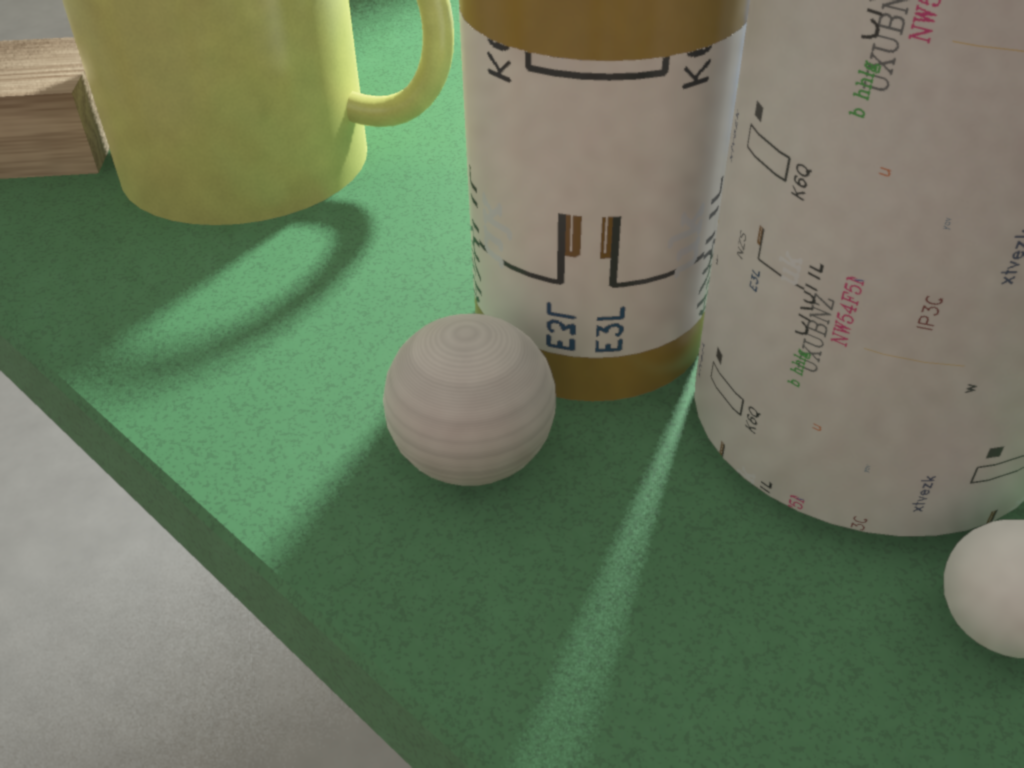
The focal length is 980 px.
The real-world distance between the ball at pixel (469,399) and point (446,44) is approximately 148 millimeters.
The vector from point (826,680) to point (309,339) has a length of 162 millimeters.
From the camera's viewpoint, the closer of the ball at pixel (469,399) and point (172,465) is the ball at pixel (469,399).
distance from point (91,273) to point (329,343) is roughly 86 millimeters
The range from the camera to point (91,273) is 303 millimeters.
Along the camera's viewing axis, point (309,339) is 277 millimeters out.
